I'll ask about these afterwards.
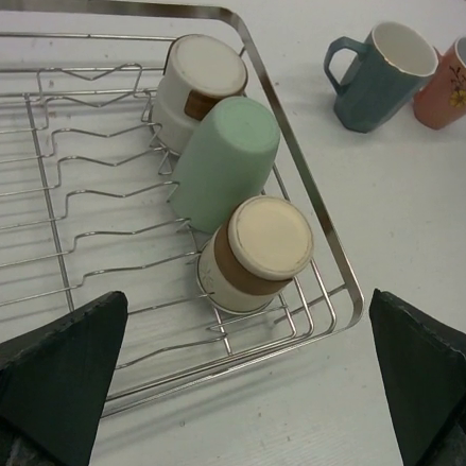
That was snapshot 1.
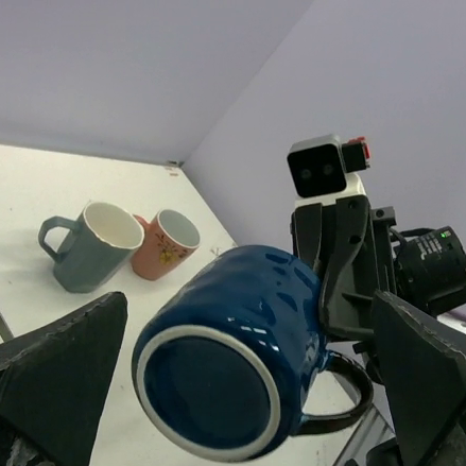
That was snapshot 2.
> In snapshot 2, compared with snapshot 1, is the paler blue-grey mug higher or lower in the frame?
lower
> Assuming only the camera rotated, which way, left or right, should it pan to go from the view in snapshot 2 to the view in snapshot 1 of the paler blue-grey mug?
left
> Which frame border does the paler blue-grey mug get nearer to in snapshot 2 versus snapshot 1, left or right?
left
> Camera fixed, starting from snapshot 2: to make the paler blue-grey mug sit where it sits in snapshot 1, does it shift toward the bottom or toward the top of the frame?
toward the top
